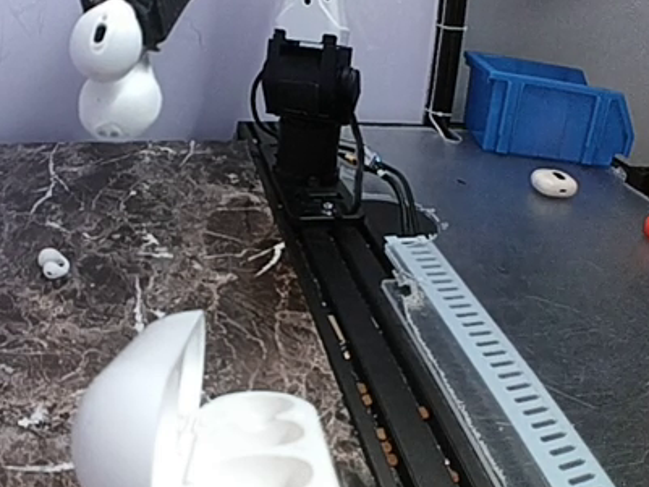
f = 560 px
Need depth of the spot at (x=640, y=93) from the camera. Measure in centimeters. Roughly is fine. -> 110 centimeters.
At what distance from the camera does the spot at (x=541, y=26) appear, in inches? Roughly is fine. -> 37 inches.
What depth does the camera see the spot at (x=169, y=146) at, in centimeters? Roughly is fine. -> 64 centimeters.
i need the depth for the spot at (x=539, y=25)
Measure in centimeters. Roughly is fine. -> 94 centimeters.
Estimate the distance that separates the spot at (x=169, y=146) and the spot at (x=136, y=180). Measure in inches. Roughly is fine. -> 4 inches.
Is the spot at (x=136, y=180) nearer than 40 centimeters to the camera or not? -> No.
